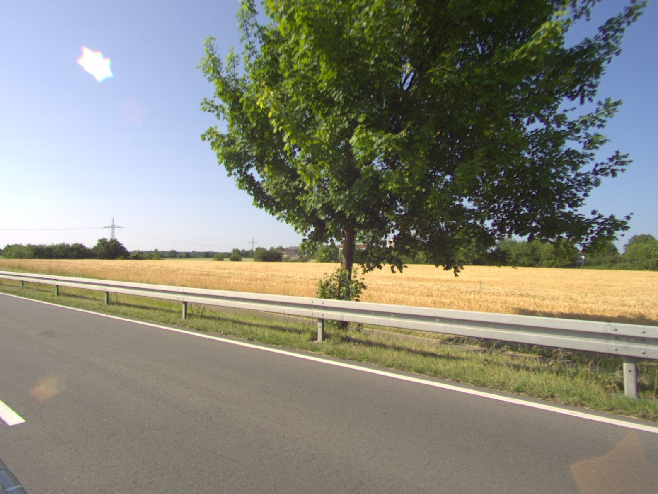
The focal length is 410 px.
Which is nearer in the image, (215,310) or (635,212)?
(635,212)

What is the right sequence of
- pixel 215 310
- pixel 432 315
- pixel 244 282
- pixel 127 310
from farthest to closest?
pixel 244 282, pixel 432 315, pixel 215 310, pixel 127 310

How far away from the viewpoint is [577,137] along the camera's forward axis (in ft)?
24.0

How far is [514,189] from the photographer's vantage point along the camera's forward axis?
8.47m

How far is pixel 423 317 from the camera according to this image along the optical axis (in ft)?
50.4

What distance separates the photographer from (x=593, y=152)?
7.14 meters

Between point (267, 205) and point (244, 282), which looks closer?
point (267, 205)

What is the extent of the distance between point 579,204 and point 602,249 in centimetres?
100

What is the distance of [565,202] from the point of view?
28.3 ft

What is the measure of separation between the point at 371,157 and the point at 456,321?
395 inches

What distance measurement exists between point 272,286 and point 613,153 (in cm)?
1763

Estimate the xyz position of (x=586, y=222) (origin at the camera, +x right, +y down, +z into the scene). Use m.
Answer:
(5.33, -0.50, 8.88)

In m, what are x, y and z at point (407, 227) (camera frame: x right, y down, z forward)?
(1.74, -0.43, 9.27)

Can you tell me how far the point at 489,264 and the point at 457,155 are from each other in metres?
2.51

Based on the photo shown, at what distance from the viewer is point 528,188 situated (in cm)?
919

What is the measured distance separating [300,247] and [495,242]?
432 cm

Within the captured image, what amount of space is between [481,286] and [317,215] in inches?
839

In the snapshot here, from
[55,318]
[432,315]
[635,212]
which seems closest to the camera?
[635,212]

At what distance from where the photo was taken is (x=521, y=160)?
7596 millimetres

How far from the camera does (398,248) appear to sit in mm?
9404

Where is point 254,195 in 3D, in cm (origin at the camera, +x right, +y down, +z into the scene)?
(-168, -112, 923)

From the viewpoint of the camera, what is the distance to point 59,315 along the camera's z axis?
1005 centimetres

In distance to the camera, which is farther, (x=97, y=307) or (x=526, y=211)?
(x=97, y=307)
